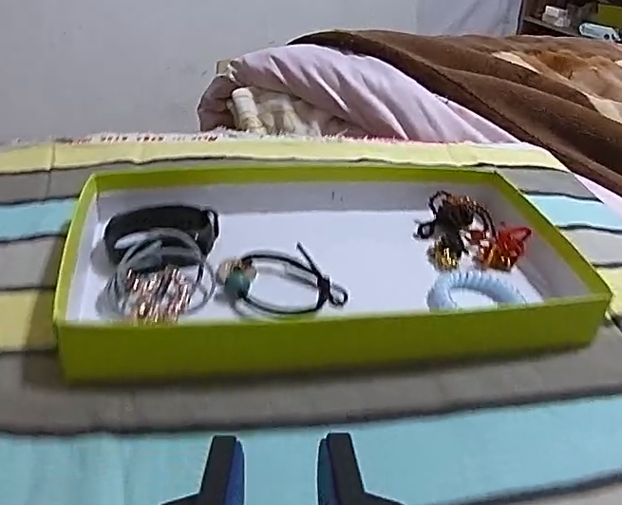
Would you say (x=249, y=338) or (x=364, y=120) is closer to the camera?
(x=249, y=338)

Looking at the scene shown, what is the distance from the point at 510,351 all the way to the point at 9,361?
9.72 inches

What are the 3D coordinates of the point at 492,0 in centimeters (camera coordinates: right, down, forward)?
(73.4, -102.1, 212.4)

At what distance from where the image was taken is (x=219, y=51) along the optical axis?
1451 millimetres

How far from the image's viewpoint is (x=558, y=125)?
70.0 centimetres

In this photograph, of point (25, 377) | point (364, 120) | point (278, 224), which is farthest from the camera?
point (364, 120)

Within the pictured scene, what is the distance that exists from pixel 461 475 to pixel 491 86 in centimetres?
61.1

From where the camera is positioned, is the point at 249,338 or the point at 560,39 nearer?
the point at 249,338

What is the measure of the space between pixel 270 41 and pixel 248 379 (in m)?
1.44

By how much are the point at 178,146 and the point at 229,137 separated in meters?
0.05

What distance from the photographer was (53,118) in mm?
1230

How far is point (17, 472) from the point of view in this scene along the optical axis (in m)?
0.20

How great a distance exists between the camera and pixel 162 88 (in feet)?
4.57

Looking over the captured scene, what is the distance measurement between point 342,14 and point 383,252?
1.49 meters

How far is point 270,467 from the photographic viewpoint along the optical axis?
216 mm

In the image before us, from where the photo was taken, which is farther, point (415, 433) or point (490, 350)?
point (490, 350)

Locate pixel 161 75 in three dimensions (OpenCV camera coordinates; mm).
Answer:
(-362, -443, 1371)

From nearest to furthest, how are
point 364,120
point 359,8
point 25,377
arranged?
point 25,377, point 364,120, point 359,8

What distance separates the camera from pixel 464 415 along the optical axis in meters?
0.25

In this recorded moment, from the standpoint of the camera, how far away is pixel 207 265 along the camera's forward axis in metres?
0.32

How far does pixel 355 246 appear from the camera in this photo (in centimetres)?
35.7

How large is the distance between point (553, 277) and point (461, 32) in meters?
2.00

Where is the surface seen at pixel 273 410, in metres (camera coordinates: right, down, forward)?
(-0.016, 0.067, 0.240)
